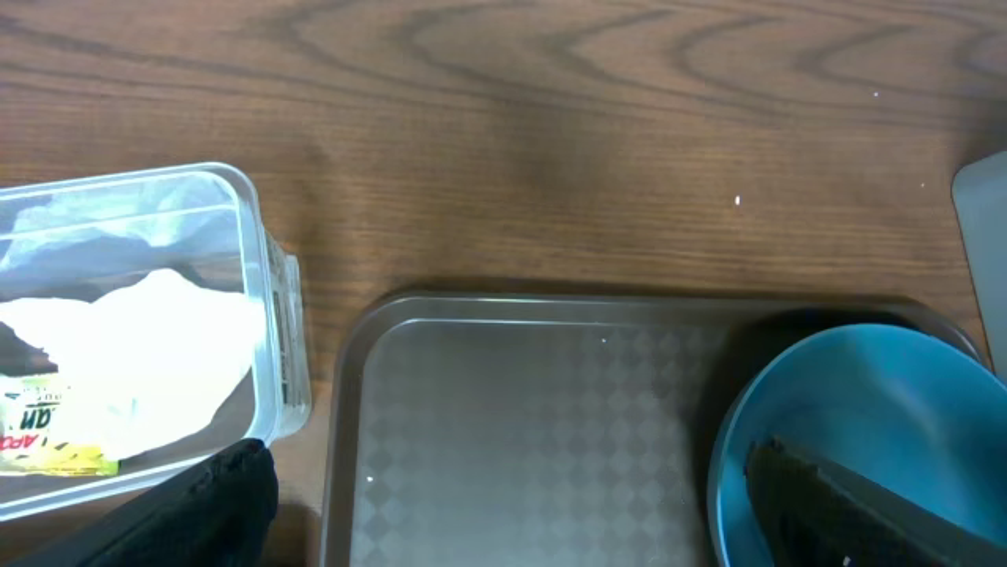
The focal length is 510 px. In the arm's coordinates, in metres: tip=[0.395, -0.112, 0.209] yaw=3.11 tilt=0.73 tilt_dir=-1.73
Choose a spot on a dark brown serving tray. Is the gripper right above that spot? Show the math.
Dark brown serving tray: at (529, 407)
Where the gripper would land: (463, 438)
Offset right in the image ≈ 0.038 m
Offset up in the image ≈ 0.018 m
Image right, in the arm's axes = (cos(yaw), sin(yaw)) = (cos(3.11), sin(3.11)) = (-1.000, 0.032)
Image up, in the arm's axes = (-sin(yaw), cos(yaw)) = (-0.032, -1.000)
Move = offset right × image right + offset up × image up = 0.038 × (-1.000, 0.032) + 0.018 × (-0.032, -1.000) = (-0.039, -0.017) m
New position = tip + move = (0.395, -0.112) + (-0.039, -0.017) = (0.356, -0.129) m
Length of the move = √((-0.039)² + (-0.017)²) = 0.043 m
Lined up (within 0.02 m)? 0.043 ≥ 0.02, so no
